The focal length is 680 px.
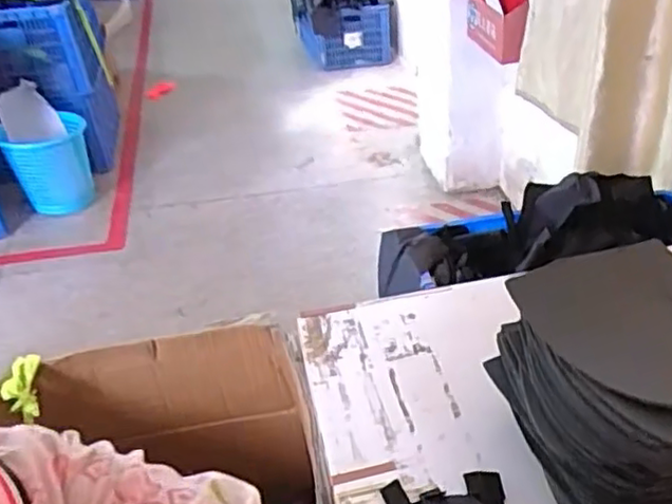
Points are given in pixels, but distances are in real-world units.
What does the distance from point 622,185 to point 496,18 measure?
0.899 meters

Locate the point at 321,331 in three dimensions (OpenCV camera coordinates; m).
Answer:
(-0.013, 0.097, 0.848)

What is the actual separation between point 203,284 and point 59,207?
61.6cm

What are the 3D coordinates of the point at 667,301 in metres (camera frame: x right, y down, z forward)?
(0.308, 0.046, 0.590)

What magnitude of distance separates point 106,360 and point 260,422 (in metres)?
0.254

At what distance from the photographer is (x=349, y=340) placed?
82.6cm

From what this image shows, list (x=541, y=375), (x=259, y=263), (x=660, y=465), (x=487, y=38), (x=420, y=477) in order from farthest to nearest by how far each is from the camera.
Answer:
(x=259, y=263) > (x=487, y=38) > (x=420, y=477) > (x=541, y=375) > (x=660, y=465)

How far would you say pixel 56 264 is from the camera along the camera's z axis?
2.286 m

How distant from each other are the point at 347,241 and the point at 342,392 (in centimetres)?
147.4

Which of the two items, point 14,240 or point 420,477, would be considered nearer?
point 420,477

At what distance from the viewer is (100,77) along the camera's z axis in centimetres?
254.4

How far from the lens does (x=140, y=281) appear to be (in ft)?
7.133

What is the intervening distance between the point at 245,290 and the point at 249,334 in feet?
3.518

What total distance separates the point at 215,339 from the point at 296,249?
3.809 ft

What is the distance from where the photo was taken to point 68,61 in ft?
8.183

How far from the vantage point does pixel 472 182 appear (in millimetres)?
2422

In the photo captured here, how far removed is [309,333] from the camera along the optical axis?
849 mm

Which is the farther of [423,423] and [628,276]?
[423,423]

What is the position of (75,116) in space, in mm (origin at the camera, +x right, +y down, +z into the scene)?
(-795, -423, 2451)

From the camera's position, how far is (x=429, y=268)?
1.164m

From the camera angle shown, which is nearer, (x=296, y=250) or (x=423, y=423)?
(x=423, y=423)

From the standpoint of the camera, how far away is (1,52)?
244.3 centimetres

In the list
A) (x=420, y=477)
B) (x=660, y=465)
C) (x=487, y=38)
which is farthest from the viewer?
(x=487, y=38)
